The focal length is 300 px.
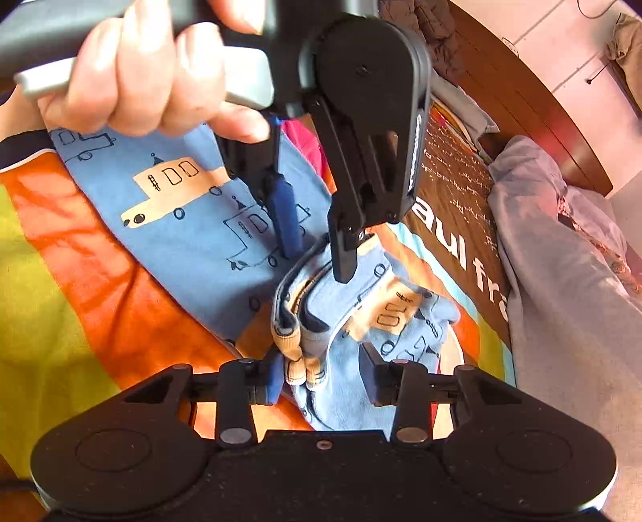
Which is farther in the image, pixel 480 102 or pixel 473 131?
pixel 480 102

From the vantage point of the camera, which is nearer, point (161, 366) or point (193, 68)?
point (193, 68)

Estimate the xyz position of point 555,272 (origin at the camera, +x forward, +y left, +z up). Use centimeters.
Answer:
(41.6, -40.7, 0.9)

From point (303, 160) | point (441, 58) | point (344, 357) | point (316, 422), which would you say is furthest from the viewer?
point (441, 58)

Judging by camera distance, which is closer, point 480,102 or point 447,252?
point 447,252

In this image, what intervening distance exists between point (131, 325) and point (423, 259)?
11.71 inches

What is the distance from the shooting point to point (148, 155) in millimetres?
179

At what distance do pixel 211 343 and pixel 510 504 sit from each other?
15.8 cm

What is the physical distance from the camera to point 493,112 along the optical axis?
125.4 cm

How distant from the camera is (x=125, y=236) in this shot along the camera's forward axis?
0.482 feet

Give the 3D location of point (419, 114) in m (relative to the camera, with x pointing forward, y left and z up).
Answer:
(0.093, -0.034, 0.058)

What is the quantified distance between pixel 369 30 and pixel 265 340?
0.545 feet

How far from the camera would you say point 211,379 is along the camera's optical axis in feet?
0.284

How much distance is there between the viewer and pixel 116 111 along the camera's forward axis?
61mm

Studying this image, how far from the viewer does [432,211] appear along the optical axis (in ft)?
1.401

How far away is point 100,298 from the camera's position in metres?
0.127

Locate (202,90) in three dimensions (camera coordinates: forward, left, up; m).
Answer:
(0.071, 0.036, 0.055)

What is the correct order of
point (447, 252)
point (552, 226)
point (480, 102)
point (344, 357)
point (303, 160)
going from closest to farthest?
point (344, 357), point (303, 160), point (447, 252), point (552, 226), point (480, 102)

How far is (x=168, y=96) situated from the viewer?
6.8 centimetres

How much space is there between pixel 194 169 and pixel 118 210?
0.069 meters

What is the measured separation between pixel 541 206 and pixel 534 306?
17.56 inches

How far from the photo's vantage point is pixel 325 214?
0.257 m

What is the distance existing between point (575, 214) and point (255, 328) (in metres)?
1.289
